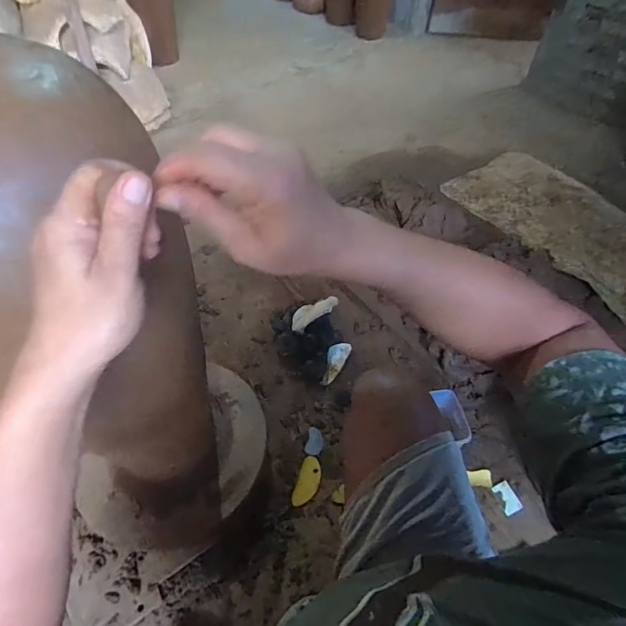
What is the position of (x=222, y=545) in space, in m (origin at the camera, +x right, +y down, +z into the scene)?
(-0.181, 0.461, 0.816)

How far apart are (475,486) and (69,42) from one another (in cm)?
187.5

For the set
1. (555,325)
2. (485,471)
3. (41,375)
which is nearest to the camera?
(41,375)

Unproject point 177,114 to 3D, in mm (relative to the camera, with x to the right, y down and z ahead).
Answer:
(-608, -894, 1846)

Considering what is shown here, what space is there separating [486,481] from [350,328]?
520mm

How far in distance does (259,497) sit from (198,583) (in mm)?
190

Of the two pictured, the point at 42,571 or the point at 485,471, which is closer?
the point at 42,571

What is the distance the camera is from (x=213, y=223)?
273mm

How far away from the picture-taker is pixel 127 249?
0.24 m

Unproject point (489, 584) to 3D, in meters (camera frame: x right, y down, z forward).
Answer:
(0.113, 0.174, 0.262)

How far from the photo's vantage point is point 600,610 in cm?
20.3

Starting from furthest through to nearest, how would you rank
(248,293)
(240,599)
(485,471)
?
(248,293) → (485,471) → (240,599)

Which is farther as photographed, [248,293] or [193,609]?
[248,293]

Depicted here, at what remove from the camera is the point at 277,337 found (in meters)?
1.15

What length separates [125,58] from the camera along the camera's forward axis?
64.08 inches

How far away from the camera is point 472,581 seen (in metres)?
0.27

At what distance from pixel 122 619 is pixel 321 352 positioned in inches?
27.39

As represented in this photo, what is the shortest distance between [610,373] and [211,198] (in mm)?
310

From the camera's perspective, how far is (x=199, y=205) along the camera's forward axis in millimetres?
268

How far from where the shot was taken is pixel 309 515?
90.8cm

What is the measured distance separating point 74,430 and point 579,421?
1.114 feet

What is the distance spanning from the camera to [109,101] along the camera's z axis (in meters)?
0.35

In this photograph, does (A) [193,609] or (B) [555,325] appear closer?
(B) [555,325]
